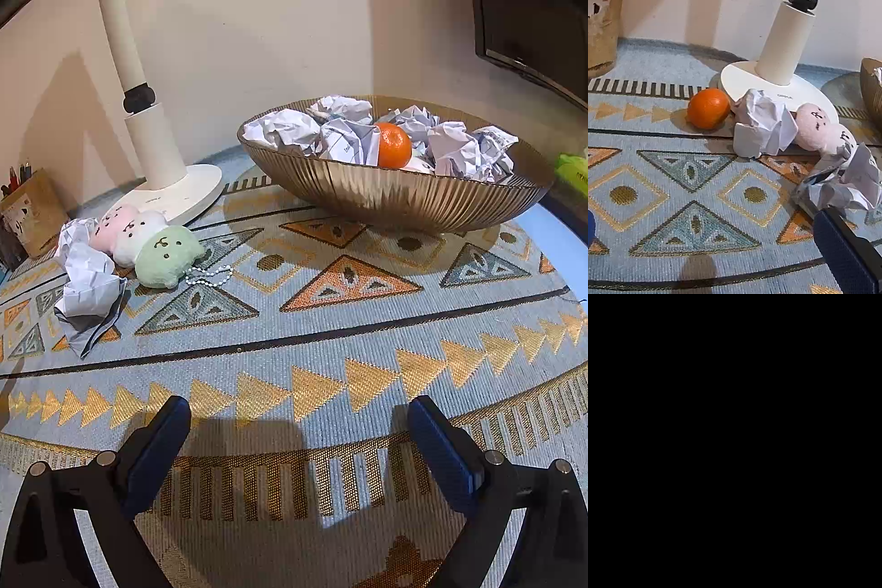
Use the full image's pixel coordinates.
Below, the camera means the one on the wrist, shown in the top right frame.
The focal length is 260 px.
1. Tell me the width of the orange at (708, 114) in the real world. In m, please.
0.035 meters
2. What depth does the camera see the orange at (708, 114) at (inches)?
8.8 inches
